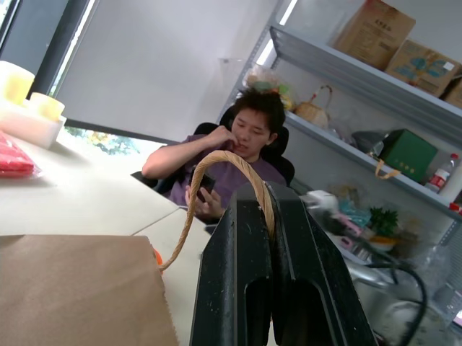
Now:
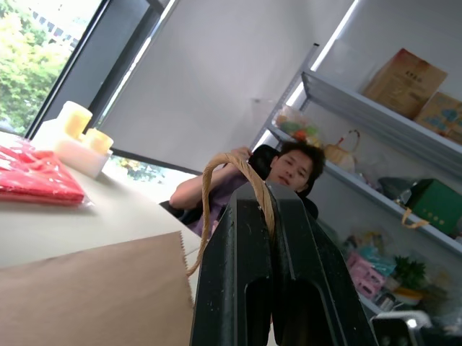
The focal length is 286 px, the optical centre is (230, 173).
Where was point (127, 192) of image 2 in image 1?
[89, 162]
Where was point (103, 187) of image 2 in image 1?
[59, 157]
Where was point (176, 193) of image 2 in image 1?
[149, 163]
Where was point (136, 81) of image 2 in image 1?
[88, 41]
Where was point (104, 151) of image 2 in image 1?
[55, 117]
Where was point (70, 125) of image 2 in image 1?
[9, 89]
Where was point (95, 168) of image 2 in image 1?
[47, 137]
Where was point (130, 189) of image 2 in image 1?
[93, 159]
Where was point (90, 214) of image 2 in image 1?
[43, 185]
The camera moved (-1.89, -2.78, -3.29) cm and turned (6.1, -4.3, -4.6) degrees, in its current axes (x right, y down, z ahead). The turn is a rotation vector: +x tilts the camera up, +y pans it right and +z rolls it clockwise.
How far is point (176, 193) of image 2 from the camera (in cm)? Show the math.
In image 1: (149, 163)
Lens distortion: small
Without the rotation = (149, 163) rotated by (-6.1, 4.3, 4.6) degrees = (172, 188)
Shift in y = 188 - 193 = -5 px, too small to triangulate
Depth by eye ≈ 109.6 cm
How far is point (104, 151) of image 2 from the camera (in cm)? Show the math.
In image 1: (55, 117)
Lens distortion: small
Without the rotation = (55, 117) rotated by (-6.1, 4.3, 4.6) degrees = (89, 138)
Shift in x = 89 - 104 = -15 px
Pixels from centre = 89 - 230 = -141 px
Depth = (focal length · move right - pixels from centre · move ahead) / shift = (286 · (-1.89) - (-141) · (-3.29)) / (-15) = (-540.54 - 463.89) / (-15) = -1004.43 / (-15) = 67.0 cm
